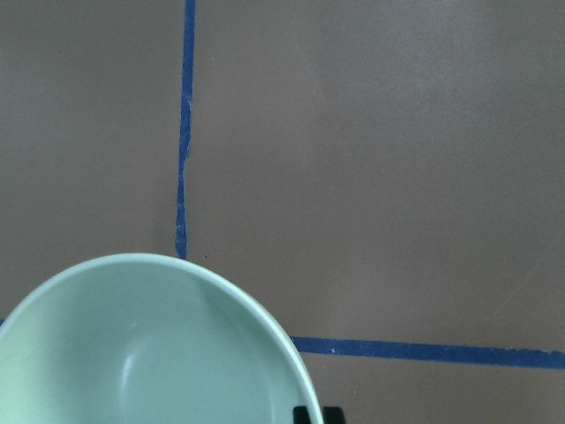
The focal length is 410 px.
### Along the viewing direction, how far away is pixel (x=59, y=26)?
The depth is 368 millimetres.

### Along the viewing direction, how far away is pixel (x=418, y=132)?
The depth is 258 millimetres.

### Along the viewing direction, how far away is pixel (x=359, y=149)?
The depth is 269 millimetres.

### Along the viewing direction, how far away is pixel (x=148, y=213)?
The depth is 316 millimetres.

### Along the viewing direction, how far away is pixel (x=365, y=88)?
The depth is 272 millimetres.

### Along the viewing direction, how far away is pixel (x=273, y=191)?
The depth is 285 millimetres.

